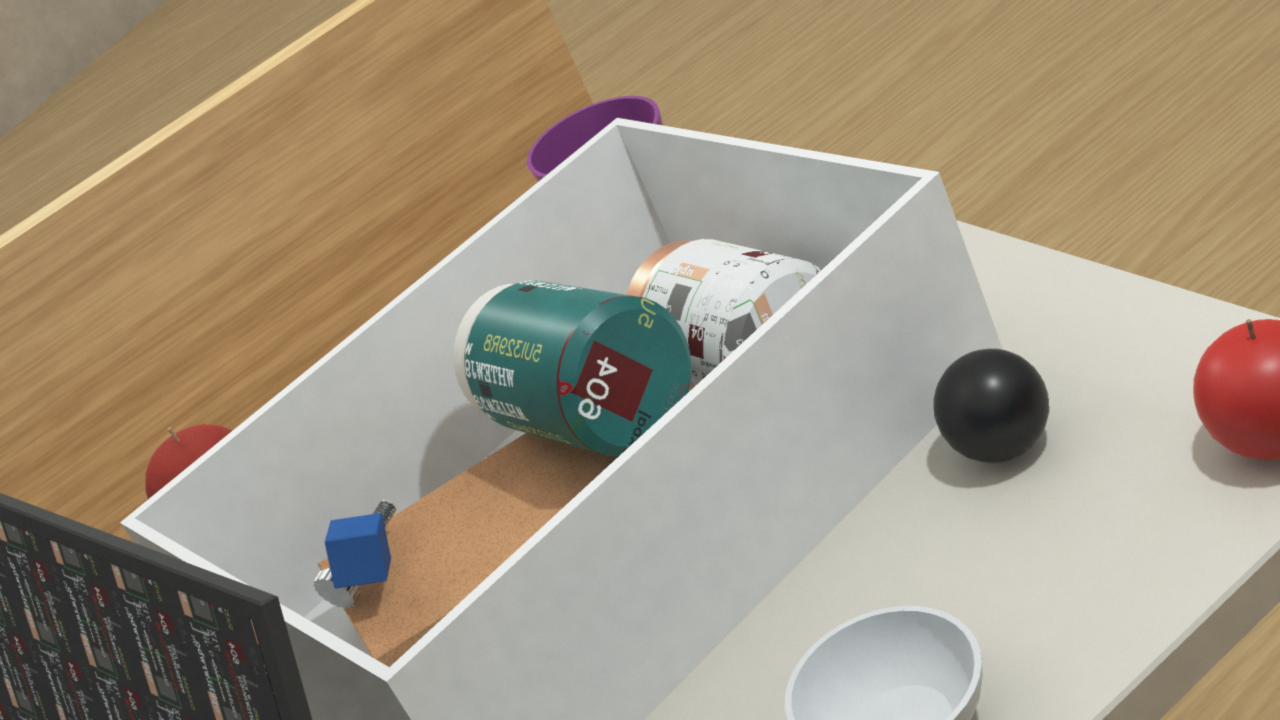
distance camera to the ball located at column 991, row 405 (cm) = 95
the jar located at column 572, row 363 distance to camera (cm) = 97
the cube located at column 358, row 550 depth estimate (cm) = 98
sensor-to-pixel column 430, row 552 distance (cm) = 103
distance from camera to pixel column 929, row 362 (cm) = 101
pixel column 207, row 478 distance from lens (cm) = 105
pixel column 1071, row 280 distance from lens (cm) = 108
